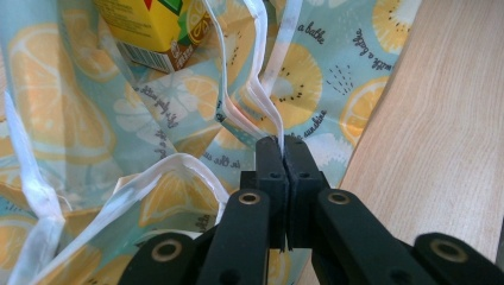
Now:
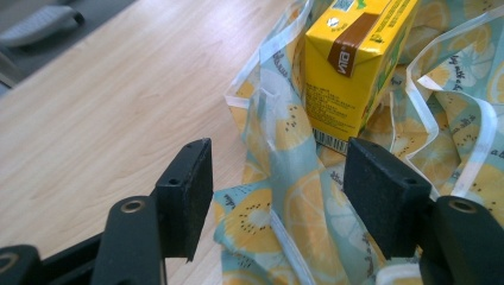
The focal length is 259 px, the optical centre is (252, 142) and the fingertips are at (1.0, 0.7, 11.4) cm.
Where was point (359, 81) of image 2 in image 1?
out of view
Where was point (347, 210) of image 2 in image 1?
[143, 110]
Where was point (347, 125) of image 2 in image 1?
[142, 24]
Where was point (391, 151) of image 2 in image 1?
[224, 60]
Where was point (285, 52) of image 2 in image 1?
out of view
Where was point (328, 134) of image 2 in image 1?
[141, 48]
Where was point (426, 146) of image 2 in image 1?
[256, 39]
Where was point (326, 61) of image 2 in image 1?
out of view
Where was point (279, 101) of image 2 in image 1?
out of view
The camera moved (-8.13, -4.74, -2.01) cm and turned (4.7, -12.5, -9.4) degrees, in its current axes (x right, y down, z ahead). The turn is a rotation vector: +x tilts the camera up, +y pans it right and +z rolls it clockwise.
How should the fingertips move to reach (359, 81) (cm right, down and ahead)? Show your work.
Match in image 1: out of view, so can't triangulate
Depth ≈ 13.9 cm
Right of the camera = (x − centre x) × depth / focal length = (359 − 252) × 13.9 / 259 = 5.7 cm
Down from the camera = (y − centre y) × depth / focal length = (81 − 142) × 13.9 / 259 = -3.3 cm
Offset = (right, down, depth) − fingertips = (5.7, -3.3, 13.9) − (1.0, 0.7, 11.4) = (4.7, -4.0, 2.5) cm
If I closed now, would that point be between the fingertips? no
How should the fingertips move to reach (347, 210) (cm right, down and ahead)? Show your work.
Match in image 1: (143, 110)
Lens distortion: small
Without the rotation = (143, 110) rotated by (-4.7, 12.5, 9.4) degrees = (210, 121)
Shift in x = 210 − 347 = -137 px
Pixels from centre = 210 − 252 = -42 px
Depth = (focal length × move right − pixels from centre × move ahead) / shift = (259 × (-8.13) − (-42) × (-2.01)) / (-137) = (-2105.67 − 84.42) / (-137) = -2190.09 / (-137) = 16.0 cm
Right of the camera = (x − centre x) × depth / focal length = (347 − 252) × 16.0 / 259 = 5.9 cm
Down from the camera = (y − centre y) × depth / focal length = (210 − 142) × 16.0 / 259 = 4.2 cm
Offset = (right, down, depth) − fingertips = (5.9, 4.2, 16.0) − (1.0, 0.7, 11.4) = (4.9, 3.5, 4.6) cm
If I closed now, would that point be between the fingertips? no
